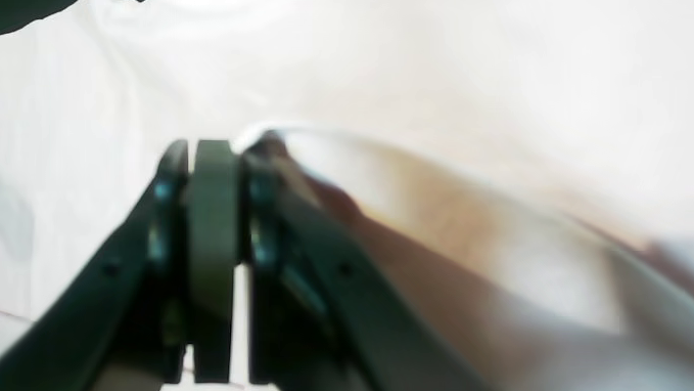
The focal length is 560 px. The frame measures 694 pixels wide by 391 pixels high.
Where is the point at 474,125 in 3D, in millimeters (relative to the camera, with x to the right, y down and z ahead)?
(43, -24, 211)

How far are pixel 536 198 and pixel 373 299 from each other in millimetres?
131

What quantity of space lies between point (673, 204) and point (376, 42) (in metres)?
0.11

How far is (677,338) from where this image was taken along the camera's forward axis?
7.31 inches

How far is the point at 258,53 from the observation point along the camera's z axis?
0.26 metres

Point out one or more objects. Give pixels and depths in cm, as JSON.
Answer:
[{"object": "T-shirt", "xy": [494, 10], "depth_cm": 21.2}]

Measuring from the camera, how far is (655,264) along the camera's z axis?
7.43 inches

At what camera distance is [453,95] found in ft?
0.71

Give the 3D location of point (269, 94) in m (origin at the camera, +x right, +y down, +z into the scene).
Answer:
(-0.036, -0.046, 0.256)

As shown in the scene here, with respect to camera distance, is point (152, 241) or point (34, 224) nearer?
point (152, 241)

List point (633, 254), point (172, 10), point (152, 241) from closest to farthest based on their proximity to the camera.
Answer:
point (152, 241)
point (633, 254)
point (172, 10)

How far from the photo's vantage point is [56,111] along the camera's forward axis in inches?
13.68

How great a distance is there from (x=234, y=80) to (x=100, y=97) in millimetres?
112

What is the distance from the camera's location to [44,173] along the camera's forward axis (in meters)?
0.36

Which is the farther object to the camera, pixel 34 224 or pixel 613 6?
pixel 34 224

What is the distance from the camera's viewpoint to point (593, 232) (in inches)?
7.45

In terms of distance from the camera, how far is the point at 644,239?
7.49 inches

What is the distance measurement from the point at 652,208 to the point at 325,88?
12.2cm
